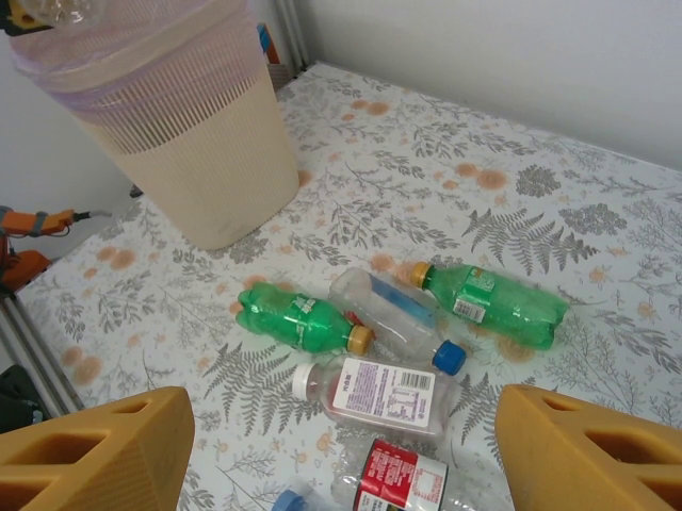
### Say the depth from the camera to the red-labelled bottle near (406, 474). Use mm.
roughly 339 mm

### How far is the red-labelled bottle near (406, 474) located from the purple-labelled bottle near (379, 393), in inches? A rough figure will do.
roughly 3 in

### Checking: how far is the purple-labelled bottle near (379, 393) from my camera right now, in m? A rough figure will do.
roughly 0.41 m

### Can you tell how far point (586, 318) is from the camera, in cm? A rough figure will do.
roughly 45 cm

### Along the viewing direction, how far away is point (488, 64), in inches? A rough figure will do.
roughly 27 in

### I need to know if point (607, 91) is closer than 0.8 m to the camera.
yes

